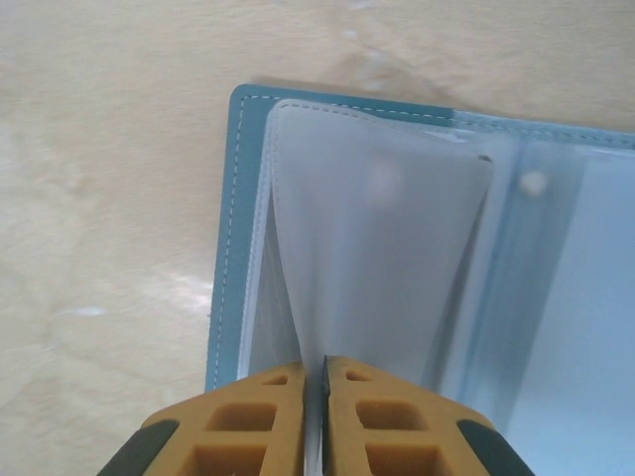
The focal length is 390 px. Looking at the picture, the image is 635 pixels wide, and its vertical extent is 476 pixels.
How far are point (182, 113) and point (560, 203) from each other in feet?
0.348

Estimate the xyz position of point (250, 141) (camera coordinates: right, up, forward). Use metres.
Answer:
(-0.018, 0.027, 0.111)

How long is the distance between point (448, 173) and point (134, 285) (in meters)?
0.102

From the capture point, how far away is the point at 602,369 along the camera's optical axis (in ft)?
0.338

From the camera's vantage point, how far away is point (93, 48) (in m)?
0.116

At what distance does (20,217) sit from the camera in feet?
0.425

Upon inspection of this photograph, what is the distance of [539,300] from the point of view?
10.3cm

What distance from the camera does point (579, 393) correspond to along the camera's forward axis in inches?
4.13

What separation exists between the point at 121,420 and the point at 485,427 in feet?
0.410

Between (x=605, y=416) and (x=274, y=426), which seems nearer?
(x=274, y=426)

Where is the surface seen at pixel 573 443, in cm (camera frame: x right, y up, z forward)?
(7.1, -5.8, 10.7)

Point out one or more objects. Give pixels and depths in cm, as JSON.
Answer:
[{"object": "card holder", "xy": [223, 228], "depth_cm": 11.8}]

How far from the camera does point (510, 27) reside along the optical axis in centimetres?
9.6

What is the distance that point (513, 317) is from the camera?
4.14 inches

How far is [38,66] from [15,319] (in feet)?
0.282

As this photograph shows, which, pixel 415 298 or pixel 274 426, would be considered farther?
pixel 415 298

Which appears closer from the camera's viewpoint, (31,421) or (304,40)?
(304,40)

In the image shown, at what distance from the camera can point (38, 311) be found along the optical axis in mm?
134
